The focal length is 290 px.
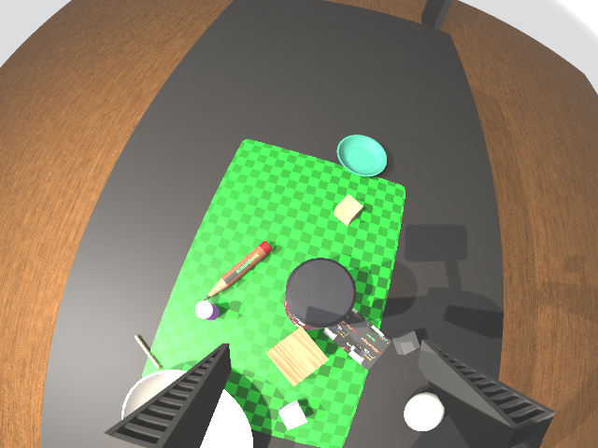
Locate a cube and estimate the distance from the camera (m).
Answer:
[292,414], 0.302 m

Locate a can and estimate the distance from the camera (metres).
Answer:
(319,294), 0.283 metres

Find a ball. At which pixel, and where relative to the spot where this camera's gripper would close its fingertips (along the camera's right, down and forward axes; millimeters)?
(423,412), offset (143, 164, 140)

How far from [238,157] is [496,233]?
492 mm

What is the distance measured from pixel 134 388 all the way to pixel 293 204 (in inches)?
13.76

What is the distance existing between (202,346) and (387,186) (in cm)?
38.3

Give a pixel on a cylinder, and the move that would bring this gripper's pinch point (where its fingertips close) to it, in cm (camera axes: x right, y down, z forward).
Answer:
[206, 311], offset (-13.0, 3.4, 18.8)

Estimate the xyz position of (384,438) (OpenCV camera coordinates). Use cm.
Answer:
(12.1, 30.3, 31.4)

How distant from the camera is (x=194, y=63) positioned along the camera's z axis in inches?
22.63

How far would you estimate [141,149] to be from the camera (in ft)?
1.542

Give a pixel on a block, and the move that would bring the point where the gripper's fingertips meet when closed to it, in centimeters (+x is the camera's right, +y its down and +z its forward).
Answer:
(297, 356), offset (-1.7, 7.9, 16.3)

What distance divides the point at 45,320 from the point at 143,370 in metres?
1.317

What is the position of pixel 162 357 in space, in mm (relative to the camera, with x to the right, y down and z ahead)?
(-191, 186, 340)

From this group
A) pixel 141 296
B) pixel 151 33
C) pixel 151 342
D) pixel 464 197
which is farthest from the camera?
pixel 151 33

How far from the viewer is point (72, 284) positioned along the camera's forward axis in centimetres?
36.4

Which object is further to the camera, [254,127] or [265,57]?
[265,57]

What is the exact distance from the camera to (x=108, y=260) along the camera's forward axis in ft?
1.268

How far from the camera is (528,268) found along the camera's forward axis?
1.293 meters

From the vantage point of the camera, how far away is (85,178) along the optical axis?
133.4cm

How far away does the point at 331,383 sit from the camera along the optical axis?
13.54 inches

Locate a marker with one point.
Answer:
[241, 268]

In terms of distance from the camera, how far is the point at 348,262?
41.2 centimetres

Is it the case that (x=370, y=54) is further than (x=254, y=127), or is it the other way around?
(x=370, y=54)
